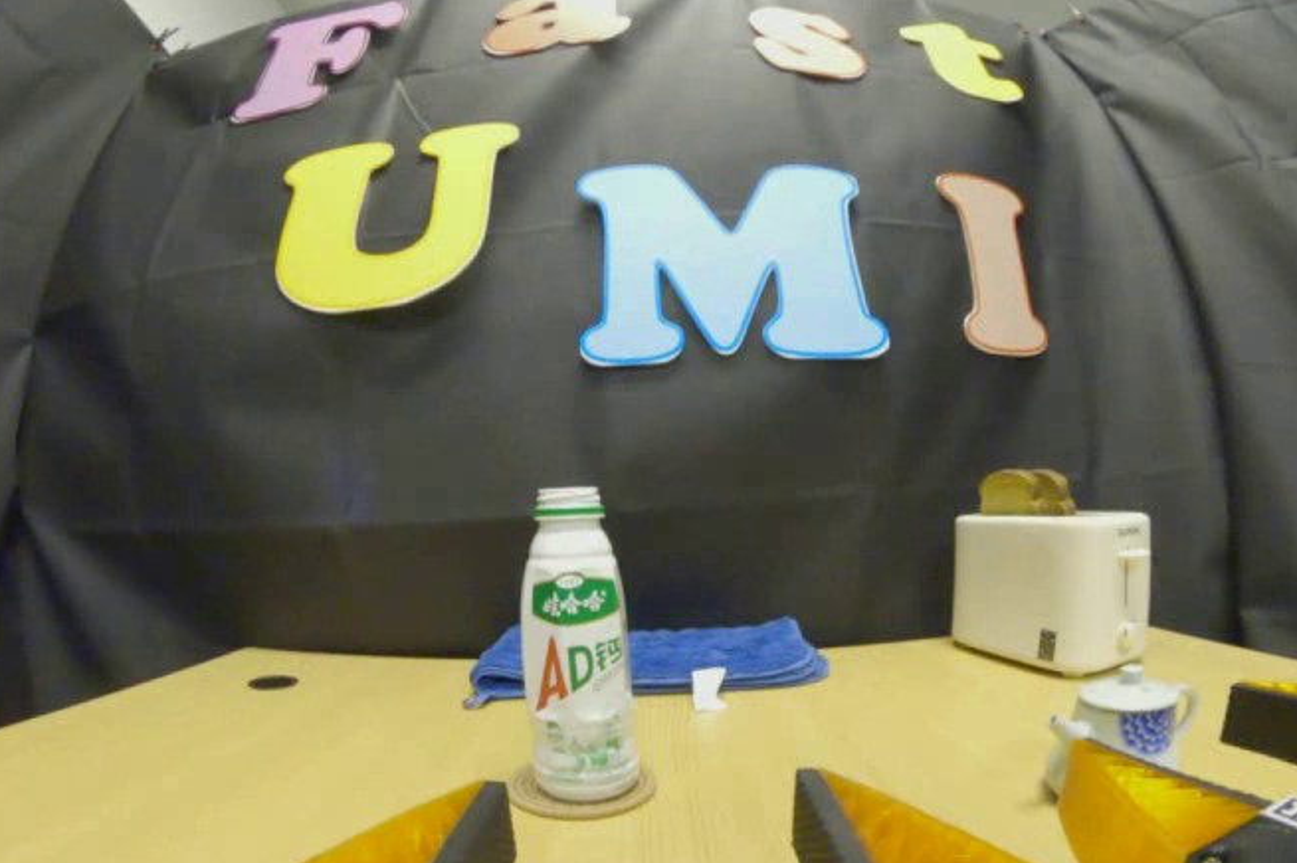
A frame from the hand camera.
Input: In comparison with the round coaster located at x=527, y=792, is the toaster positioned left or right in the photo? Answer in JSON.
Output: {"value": "right"}
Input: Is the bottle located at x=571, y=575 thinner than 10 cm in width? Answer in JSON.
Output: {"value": true}
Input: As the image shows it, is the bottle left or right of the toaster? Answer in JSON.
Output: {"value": "left"}
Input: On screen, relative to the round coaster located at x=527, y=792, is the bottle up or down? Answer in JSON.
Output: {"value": "up"}
